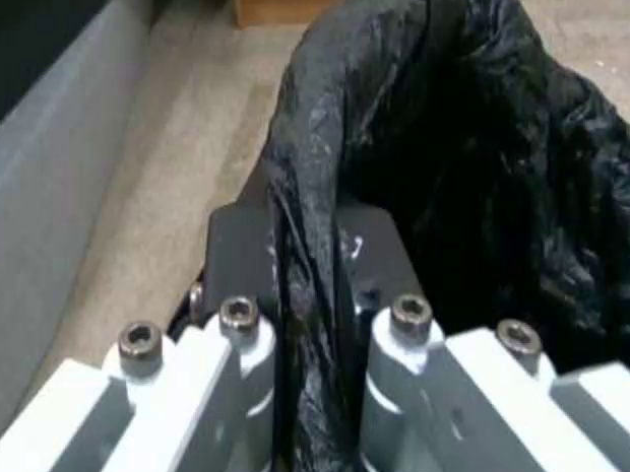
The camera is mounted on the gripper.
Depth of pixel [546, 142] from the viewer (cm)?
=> 21 cm, roughly.
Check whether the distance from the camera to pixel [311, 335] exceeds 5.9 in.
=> No.
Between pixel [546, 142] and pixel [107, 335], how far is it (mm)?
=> roughly 505 mm
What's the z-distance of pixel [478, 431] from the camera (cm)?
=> Approximately 8 cm.
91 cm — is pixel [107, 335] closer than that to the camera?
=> Yes.
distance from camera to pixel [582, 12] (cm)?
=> About 97 cm from the camera.
